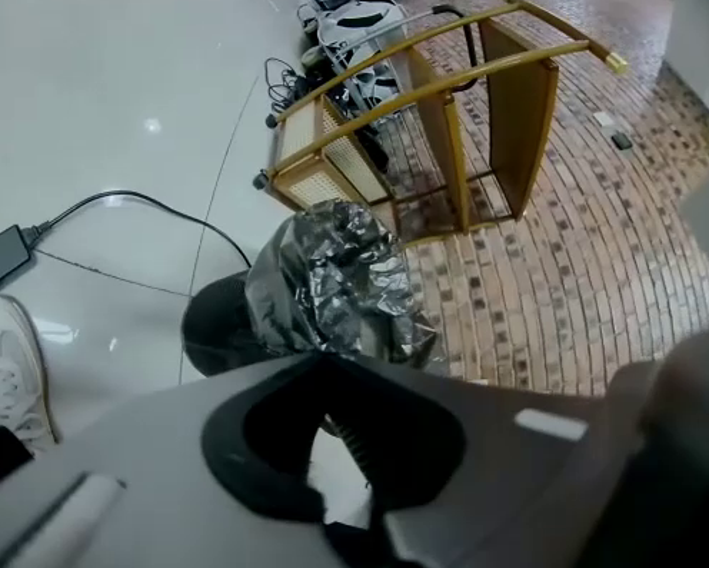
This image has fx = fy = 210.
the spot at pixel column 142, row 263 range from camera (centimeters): 22.6
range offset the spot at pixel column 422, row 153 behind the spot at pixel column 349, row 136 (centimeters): 41.1
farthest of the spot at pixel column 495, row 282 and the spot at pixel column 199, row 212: spot at pixel column 495, row 282
